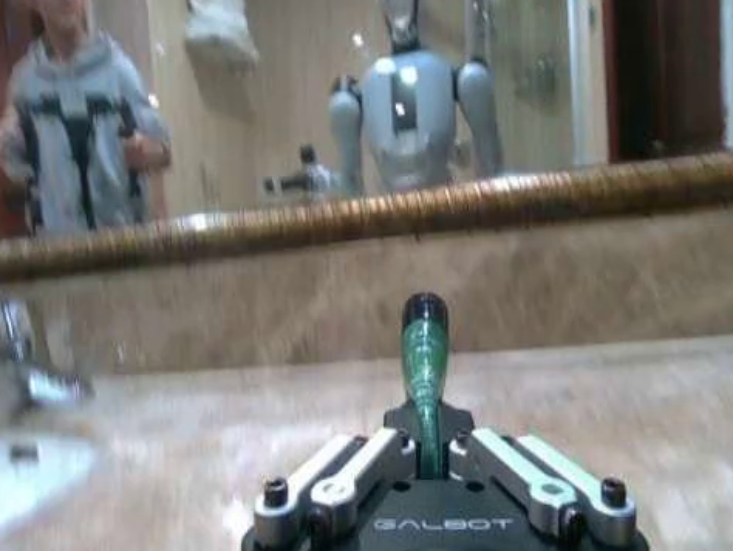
Prompt: Which one is closer to the lens, the surface at <172, 392> or the surface at <673, 0>, in this image?
Response: The surface at <172, 392> is closer to the camera.

Prompt: How far back from the lens is the surface at <651, 36>?
Response: The surface at <651, 36> sits about 151.6 centimetres away.

Prompt: Camera distance of the surface at <722, 307>?
Response: 62.1 centimetres, roughly.

Prompt: the depth at the surface at <121, 379>?
Response: Around 80.7 centimetres.

Prompt: What depth does the camera see the surface at <317, 270> at?
Response: Depth: 73.3 centimetres.

Prompt: Need depth of the surface at <330, 242> from the camera.
Response: That's 72.7 centimetres.

